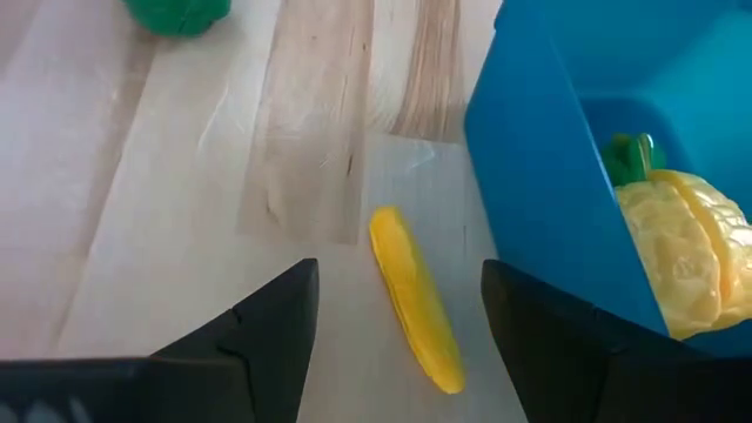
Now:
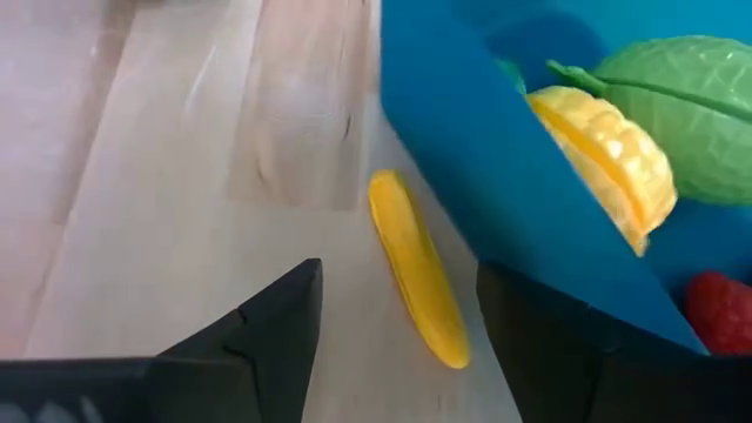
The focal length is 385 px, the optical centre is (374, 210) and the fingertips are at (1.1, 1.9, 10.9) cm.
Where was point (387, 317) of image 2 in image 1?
[385, 347]
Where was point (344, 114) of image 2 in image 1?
[346, 153]
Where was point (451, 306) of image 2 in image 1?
[448, 337]
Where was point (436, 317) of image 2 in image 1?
[433, 346]
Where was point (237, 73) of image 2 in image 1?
[248, 115]
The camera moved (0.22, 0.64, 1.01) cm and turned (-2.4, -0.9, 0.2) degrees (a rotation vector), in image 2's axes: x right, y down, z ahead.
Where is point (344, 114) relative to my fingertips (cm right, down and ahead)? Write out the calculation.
In image 1: (346, 153)
Lens distortion: small
Without the rotation = (346, 153) rotated by (2.4, 0.9, -0.2) degrees = (352, 137)
Shift in y = 137 - 114 = 23 px
Pixels from centre = 137 - 210 = -73 px
Depth = (focal length · move down - pixels from centre · move ahead) / shift = (385 · 0.64 - (-73) · 1.01) / 23 = (246.4 - (-73.73)) / 23 = 320.13 / 23 = 13.9 cm
Right of the camera = (x - centre x) · depth / focal length = (344 - 374) · 13.9 / 385 = -1.1 cm
Down from the camera = (y - centre y) · depth / focal length = (114 - 210) · 13.9 / 385 = -3.5 cm
Offset = (right, down, depth) - fingertips = (-1.1, -3.5, 13.9) - (1.1, 1.9, 10.9) = (-2.2, -5.4, 3.0) cm
Between the fingers? no
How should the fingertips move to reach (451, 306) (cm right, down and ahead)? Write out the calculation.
In image 1: (448, 337)
Lens distortion: small, but the point shifts too little to triangulate reliably
Depth ≈ 11.5 cm
Right of the camera = (x - centre x) · depth / focal length = (451 - 374) · 11.5 / 385 = 2.3 cm
Down from the camera = (y - centre y) · depth / focal length = (306 - 210) · 11.5 / 385 = 2.9 cm
Offset = (right, down, depth) - fingertips = (2.3, 2.9, 11.5) - (1.1, 1.9, 10.9) = (1.2, 1.0, 0.6) cm
Between the fingers? maybe
